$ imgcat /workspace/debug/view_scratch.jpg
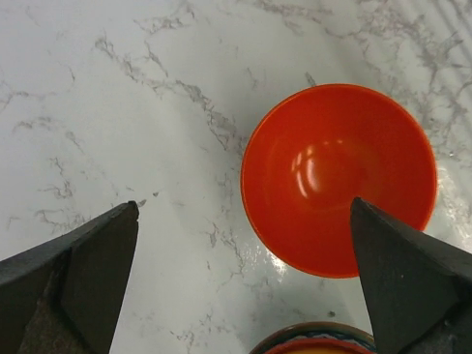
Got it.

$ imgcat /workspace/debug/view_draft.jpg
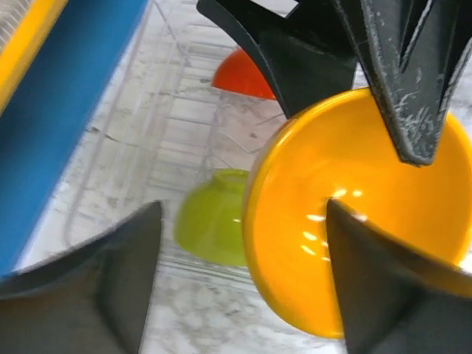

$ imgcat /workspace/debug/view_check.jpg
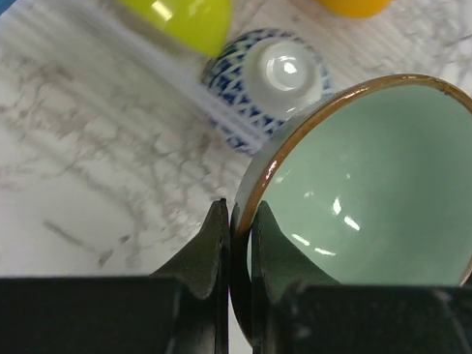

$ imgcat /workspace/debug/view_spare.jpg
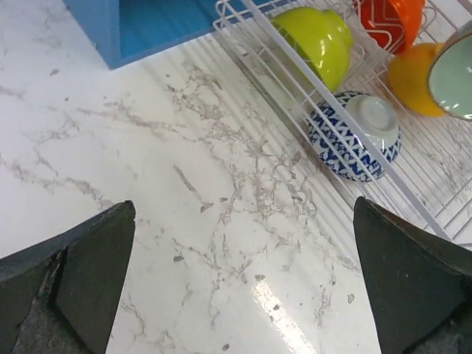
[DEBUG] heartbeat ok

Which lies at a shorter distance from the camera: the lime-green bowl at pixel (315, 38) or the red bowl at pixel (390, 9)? the lime-green bowl
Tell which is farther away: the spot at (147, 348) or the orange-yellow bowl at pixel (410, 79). the orange-yellow bowl at pixel (410, 79)
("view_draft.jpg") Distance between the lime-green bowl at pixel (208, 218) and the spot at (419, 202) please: 17.4 centimeters
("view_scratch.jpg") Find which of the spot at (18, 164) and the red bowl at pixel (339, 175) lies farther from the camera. the spot at (18, 164)
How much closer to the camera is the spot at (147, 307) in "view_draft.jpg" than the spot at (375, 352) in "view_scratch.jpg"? 8.5 centimeters
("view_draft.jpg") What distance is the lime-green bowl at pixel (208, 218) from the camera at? 31.6 centimeters
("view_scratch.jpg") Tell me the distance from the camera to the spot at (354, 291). 29.2 centimeters
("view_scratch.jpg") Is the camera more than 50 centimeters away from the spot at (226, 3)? nope
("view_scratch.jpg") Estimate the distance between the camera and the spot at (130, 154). 32.5 centimeters
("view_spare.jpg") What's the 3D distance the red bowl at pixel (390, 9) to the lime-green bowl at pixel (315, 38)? 15.0 centimeters
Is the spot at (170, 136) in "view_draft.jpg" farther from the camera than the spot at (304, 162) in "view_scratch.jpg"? yep
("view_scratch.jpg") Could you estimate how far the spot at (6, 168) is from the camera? 34.7 centimeters
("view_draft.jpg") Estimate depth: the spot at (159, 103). 48.6 centimeters
